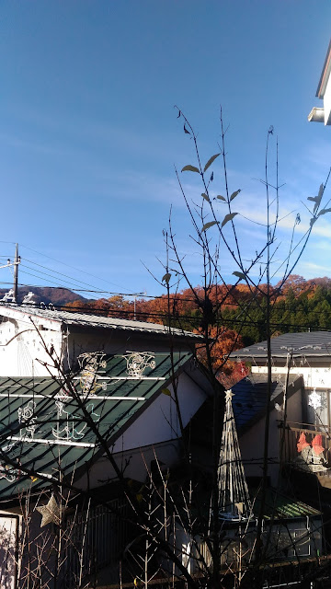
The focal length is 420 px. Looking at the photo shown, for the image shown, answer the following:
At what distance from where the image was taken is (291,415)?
12.9m

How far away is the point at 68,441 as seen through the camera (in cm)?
614

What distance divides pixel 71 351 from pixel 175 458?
3351 mm

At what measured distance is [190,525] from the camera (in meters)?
1.77

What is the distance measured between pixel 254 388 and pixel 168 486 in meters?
9.11

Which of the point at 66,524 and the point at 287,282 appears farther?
the point at 66,524

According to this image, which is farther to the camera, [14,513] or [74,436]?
[74,436]

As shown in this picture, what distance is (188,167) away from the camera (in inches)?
71.1

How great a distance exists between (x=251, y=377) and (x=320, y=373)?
2181 millimetres

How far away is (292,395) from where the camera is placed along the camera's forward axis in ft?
43.1

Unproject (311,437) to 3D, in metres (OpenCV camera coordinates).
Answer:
(4.02, 3.95, 11.55)

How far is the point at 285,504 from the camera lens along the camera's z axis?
6852mm

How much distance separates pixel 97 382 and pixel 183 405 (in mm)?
1766

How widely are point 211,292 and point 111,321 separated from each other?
34.2 feet

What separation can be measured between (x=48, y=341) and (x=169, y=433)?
3.66 meters

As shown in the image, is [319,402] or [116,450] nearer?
[116,450]

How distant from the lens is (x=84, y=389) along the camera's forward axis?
6773mm

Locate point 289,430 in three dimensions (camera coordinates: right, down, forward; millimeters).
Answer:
(3367, 3692, 11391)

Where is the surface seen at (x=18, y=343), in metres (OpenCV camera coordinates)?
(-3.64, 1.22, 10.38)

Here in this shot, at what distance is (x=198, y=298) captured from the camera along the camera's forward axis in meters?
1.84

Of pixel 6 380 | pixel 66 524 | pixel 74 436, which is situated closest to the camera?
pixel 66 524

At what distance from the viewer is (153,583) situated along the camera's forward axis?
3262mm

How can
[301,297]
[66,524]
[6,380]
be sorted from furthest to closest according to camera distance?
[6,380] → [66,524] → [301,297]
